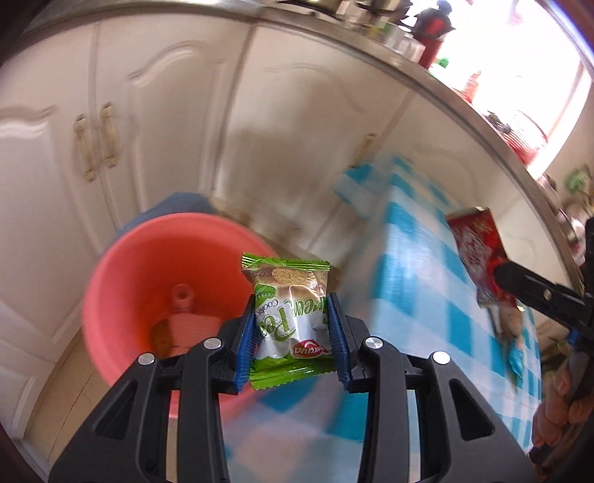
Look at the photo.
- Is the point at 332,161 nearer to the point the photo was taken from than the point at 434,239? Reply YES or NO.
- NO.
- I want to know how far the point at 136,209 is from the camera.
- 18.2 inches.
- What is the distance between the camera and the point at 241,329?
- 3.5 inches.
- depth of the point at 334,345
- 3.6 inches.
